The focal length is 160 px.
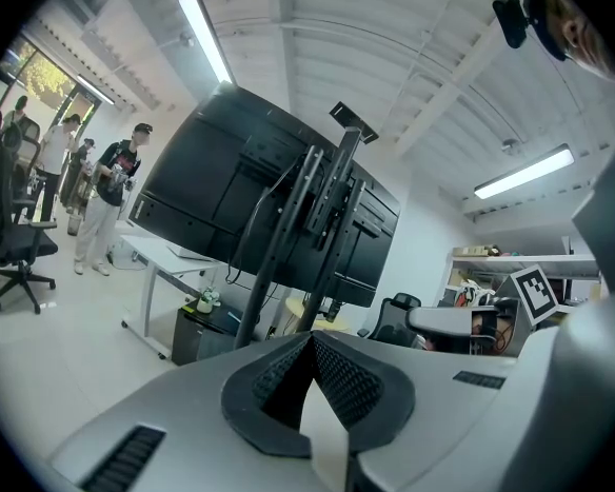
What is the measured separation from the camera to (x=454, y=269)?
6.295 feet

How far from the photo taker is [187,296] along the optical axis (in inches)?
72.80

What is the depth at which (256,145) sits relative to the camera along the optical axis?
18.48 inches

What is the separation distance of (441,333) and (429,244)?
2.504 meters

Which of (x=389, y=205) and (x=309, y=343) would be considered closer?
(x=309, y=343)

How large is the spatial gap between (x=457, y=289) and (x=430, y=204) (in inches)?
52.97

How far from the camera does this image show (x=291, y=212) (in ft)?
1.609

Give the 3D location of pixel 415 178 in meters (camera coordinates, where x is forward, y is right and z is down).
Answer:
(2.012, 1.618, -1.031)

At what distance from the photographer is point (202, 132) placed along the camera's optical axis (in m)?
0.467

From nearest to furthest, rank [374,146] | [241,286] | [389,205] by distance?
[389,205]
[241,286]
[374,146]

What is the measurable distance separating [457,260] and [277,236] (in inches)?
109.47

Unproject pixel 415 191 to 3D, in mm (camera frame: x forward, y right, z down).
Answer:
(2000, 1583, -819)

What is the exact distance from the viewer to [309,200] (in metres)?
0.591

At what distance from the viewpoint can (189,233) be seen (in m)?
0.467

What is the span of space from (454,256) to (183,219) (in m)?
3.096

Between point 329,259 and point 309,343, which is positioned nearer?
point 309,343

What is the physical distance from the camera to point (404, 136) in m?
1.589

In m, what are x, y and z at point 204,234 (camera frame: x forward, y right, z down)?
(0.489, -0.345, -0.039)

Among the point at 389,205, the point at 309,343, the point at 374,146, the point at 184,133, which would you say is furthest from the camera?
the point at 374,146

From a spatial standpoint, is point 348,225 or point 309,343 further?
point 348,225

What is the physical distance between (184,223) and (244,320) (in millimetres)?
374

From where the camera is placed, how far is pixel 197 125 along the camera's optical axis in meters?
0.456

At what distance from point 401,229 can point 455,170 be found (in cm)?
125.3
